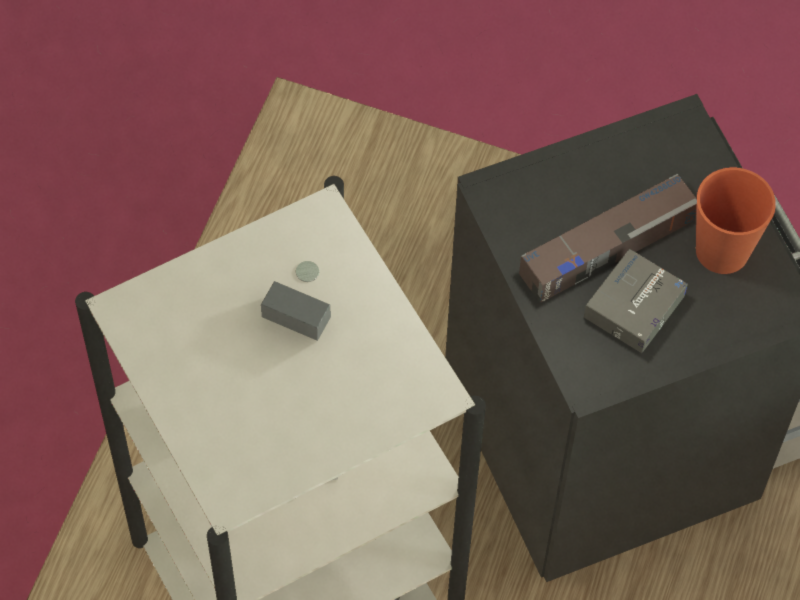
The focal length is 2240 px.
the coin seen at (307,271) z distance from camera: 2.22 meters
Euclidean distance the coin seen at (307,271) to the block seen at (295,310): 0.06 meters
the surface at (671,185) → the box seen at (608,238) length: 0.10 meters
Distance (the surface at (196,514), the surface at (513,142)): 1.75 meters
